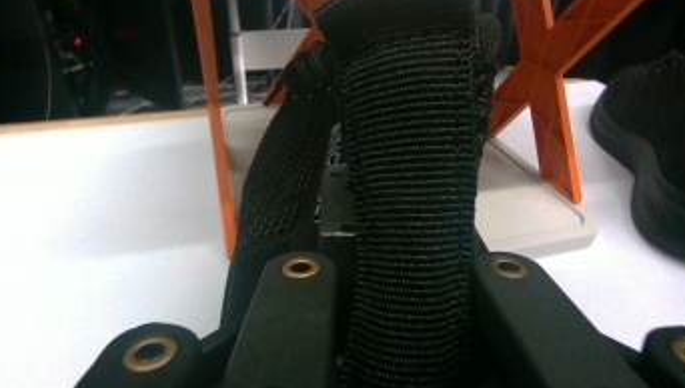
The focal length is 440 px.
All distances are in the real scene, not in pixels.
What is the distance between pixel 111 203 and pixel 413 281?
0.296m

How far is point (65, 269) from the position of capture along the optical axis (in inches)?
10.09

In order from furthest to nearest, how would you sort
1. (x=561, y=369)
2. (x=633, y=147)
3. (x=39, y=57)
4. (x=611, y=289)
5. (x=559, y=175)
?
(x=39, y=57)
(x=633, y=147)
(x=559, y=175)
(x=611, y=289)
(x=561, y=369)

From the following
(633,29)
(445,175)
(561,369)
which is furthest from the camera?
(633,29)

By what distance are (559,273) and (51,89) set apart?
1416 mm

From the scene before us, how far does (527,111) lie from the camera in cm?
47.7

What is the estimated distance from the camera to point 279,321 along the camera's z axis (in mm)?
64

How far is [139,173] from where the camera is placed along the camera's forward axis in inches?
13.75

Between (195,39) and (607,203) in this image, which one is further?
(195,39)

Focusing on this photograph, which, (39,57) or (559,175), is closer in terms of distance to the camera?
(559,175)

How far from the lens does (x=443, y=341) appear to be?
0.078 meters

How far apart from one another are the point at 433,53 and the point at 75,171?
0.358 m

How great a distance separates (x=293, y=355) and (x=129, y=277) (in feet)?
0.754

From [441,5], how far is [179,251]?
24.0cm

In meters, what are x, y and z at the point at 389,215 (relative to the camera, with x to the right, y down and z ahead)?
(0.009, 0.004, 0.081)

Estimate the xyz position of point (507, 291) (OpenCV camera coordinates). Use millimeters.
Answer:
(27, 16, 73)

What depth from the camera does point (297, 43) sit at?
69.20 inches

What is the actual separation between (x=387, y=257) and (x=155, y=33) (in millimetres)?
1745

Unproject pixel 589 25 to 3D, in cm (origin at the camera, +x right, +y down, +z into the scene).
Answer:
(15.6, -10.7, 27.3)

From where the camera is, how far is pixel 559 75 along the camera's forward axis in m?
0.305

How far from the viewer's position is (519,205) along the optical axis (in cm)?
30.6

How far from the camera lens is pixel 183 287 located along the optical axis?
0.810 feet

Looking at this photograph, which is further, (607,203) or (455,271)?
(607,203)
